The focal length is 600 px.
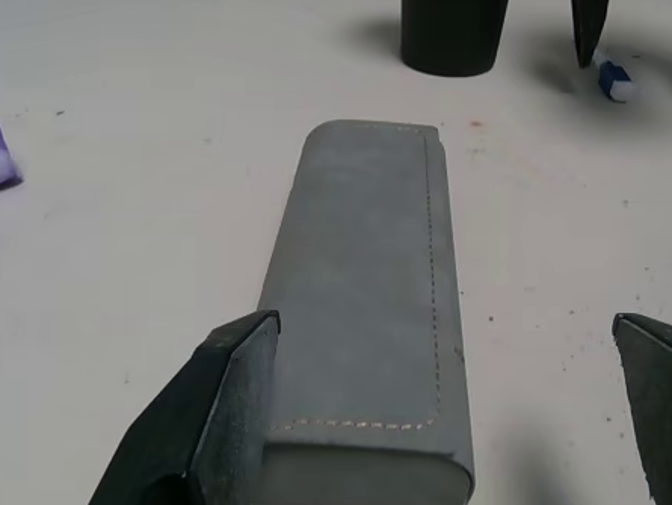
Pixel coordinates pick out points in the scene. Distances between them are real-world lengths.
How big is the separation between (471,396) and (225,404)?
9.3 centimetres

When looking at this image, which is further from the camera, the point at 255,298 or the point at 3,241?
the point at 3,241

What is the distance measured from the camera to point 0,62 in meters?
0.359

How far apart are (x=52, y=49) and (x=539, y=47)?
1.022 feet

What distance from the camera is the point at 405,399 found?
5.27 inches

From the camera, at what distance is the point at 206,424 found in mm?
84

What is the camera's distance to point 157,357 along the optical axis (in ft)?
0.586

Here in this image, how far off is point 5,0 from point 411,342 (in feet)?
1.469

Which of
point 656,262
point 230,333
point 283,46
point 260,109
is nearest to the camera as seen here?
point 230,333

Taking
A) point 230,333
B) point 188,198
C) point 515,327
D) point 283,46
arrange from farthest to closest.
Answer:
1. point 283,46
2. point 188,198
3. point 515,327
4. point 230,333

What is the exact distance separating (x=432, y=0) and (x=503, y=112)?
75mm

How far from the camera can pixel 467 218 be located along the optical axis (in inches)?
9.21

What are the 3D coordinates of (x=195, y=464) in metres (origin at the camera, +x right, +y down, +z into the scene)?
(-0.018, 0.028, 0.078)

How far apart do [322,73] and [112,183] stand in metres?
0.150

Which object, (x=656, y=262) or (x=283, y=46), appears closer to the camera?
(x=656, y=262)

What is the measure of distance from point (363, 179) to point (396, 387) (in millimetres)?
90

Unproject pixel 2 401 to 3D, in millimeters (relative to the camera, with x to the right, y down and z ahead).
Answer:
(-90, 41, 167)

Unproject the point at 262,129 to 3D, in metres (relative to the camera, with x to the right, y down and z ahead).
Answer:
(-0.035, -0.060, 0.295)

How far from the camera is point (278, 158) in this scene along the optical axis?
27.3 centimetres

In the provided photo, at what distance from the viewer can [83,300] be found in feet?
0.655

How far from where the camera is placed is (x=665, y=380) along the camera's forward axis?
3.65 inches

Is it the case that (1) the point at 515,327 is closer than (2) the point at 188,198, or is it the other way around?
(1) the point at 515,327

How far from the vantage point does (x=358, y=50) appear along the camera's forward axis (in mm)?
383
